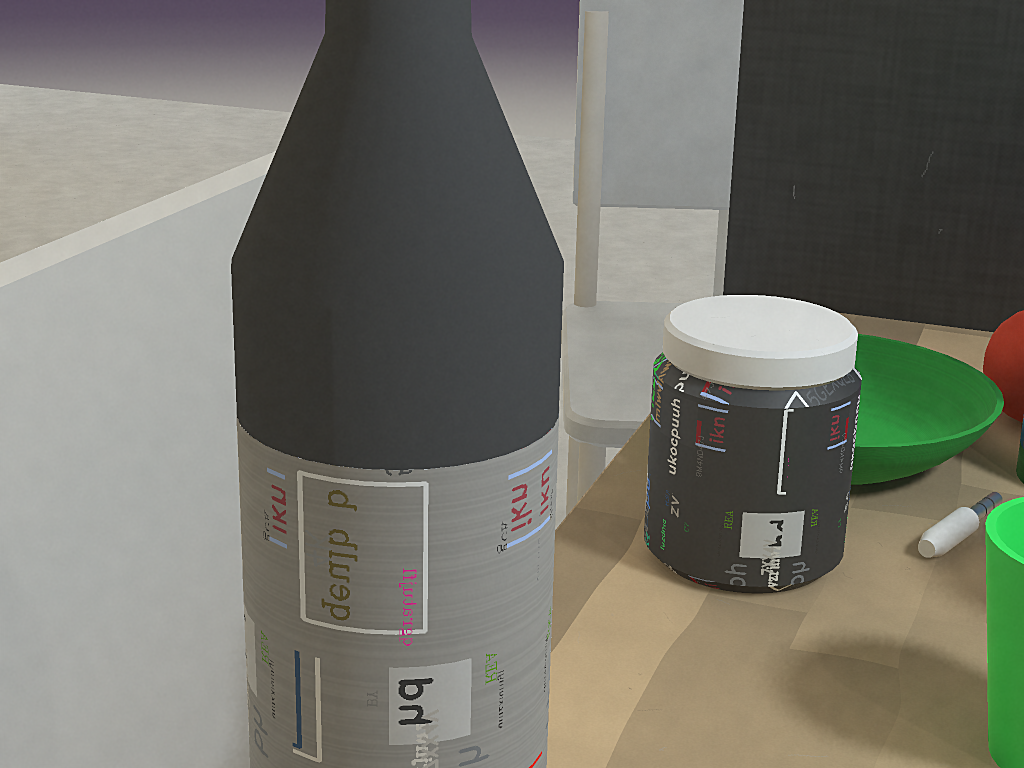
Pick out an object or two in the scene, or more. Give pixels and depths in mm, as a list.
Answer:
- jar (752, 442): 592 mm

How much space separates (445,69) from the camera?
1.120 ft

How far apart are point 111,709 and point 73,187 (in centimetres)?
392.9

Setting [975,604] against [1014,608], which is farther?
[975,604]

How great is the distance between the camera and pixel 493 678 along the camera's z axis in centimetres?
37.5

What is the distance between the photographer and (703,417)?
59.7 centimetres

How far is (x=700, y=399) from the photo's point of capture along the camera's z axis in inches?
23.45

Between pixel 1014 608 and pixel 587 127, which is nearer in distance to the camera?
pixel 1014 608

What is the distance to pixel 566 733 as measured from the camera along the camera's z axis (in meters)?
0.526

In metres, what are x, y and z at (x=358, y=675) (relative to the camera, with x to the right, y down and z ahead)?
(-0.035, 0.066, 0.366)

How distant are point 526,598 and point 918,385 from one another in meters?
0.451

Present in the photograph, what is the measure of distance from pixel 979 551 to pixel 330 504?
385 mm

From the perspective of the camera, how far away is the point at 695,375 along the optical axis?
0.599 meters

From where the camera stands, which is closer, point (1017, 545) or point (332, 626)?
point (332, 626)

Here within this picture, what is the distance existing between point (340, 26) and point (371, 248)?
0.158ft

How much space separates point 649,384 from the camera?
1757 mm

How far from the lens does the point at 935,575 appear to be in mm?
638

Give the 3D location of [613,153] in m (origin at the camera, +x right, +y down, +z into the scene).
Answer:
(0.123, -0.279, 1.956)
